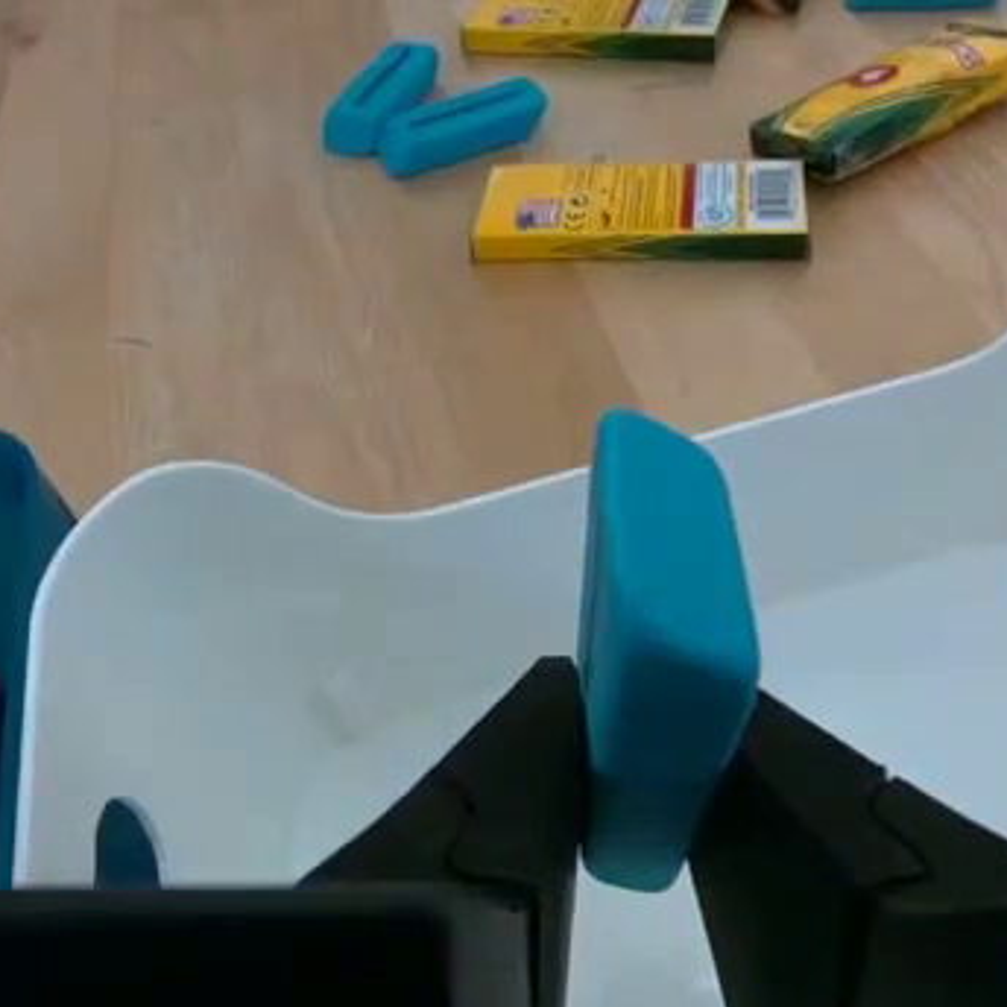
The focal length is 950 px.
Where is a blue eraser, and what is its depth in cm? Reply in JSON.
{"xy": [665, 610], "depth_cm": 7.4}
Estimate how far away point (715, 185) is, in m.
0.277
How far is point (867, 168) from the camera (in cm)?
29.2
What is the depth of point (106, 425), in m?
0.259
